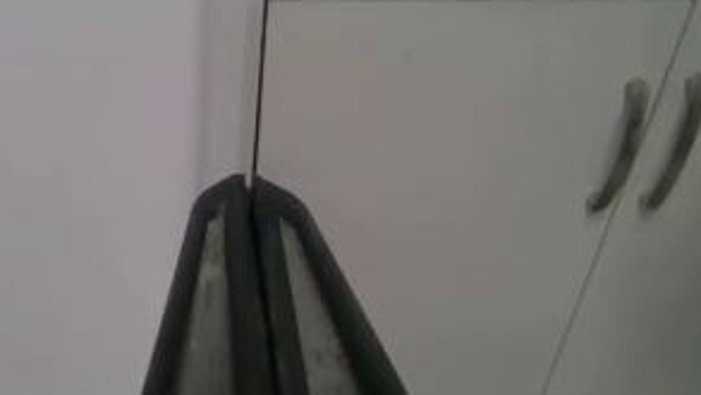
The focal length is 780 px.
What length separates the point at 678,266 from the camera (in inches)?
21.49

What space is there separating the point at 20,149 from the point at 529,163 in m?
0.422

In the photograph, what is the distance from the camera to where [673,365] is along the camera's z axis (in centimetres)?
60.0

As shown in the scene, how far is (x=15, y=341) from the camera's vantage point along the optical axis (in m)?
0.748

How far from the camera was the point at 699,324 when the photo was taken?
0.581m

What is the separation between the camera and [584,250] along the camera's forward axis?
0.519m

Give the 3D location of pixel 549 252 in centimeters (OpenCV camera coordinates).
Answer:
(11.7, 3.4, 51.3)

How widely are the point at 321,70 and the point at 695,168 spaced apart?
239 millimetres

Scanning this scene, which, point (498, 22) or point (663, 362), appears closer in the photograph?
point (498, 22)

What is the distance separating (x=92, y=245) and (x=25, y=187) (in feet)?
0.283

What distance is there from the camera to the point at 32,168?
65.5 cm

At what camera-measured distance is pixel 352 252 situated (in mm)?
469

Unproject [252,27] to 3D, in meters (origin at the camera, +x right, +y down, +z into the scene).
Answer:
(-0.048, -0.081, 0.376)

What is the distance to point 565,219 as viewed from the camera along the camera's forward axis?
1.641 feet

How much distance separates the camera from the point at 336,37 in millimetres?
394

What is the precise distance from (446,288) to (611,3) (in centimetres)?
18.6

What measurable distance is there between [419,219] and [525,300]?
10.7 cm

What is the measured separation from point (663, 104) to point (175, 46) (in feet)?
1.174

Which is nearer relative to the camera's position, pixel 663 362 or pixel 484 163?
pixel 484 163

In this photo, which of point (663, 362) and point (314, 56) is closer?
point (314, 56)

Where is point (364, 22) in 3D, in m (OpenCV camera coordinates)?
(0.005, -0.085, 0.395)
